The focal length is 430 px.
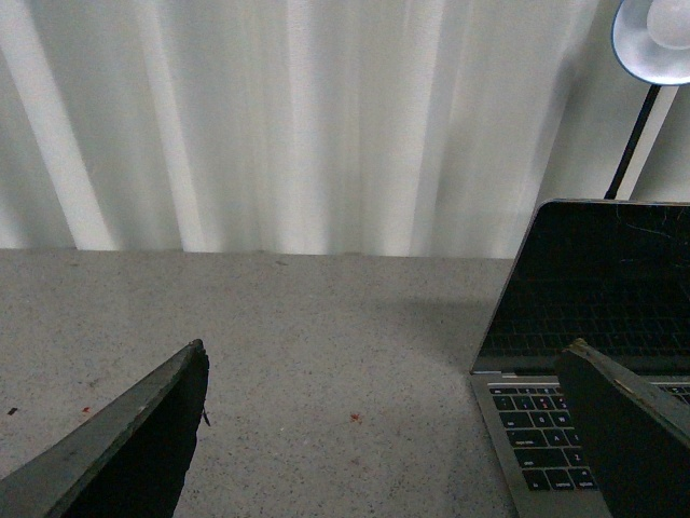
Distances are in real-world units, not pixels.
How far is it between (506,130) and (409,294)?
0.793ft

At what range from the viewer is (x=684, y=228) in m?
0.30

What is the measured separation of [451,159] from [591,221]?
0.29 m

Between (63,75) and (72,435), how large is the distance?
1.820 feet

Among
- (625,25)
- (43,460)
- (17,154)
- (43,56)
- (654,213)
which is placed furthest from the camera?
(17,154)

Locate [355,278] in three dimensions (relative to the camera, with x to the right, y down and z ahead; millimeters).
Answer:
(13, 18, 570)

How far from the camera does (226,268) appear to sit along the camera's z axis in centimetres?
57.8

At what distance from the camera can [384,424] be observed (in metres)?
0.38

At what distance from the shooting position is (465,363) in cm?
44.8

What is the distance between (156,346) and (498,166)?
47.3cm

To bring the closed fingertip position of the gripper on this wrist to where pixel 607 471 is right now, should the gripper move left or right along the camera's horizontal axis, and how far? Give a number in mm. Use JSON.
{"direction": "right", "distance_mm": 42}

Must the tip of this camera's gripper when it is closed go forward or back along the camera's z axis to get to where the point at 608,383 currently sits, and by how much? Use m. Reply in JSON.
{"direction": "back", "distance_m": 0.019}

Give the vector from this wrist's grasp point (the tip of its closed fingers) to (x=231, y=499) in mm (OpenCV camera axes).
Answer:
(-93, 151, 214)

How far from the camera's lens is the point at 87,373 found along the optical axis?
41.2 centimetres

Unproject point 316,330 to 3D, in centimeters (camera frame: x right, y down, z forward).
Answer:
(-3.2, 7.2, 47.9)

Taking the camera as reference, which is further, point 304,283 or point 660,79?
point 304,283

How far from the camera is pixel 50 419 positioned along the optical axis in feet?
1.21

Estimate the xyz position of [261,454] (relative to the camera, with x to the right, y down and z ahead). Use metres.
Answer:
(-0.068, 0.154, 0.348)

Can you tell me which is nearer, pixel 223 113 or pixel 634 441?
pixel 634 441

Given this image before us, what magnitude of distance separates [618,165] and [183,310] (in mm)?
570

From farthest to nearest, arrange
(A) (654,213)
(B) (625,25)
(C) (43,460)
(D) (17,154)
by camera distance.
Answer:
1. (D) (17,154)
2. (B) (625,25)
3. (A) (654,213)
4. (C) (43,460)

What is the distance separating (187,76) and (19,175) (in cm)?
28.2

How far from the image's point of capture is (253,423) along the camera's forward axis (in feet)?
1.22

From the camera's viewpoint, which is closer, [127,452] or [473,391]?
[127,452]

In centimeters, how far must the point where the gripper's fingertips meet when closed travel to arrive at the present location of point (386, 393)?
32.5

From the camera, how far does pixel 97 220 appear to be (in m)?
0.58

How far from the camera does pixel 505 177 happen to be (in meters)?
0.58
